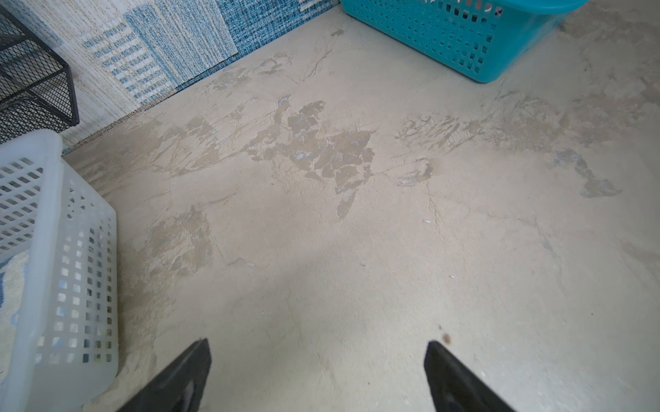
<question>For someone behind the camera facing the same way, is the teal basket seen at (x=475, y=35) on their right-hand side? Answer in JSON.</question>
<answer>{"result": "yes"}</answer>
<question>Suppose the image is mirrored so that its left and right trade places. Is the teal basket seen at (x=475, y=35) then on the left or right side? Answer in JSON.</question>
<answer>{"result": "left"}</answer>
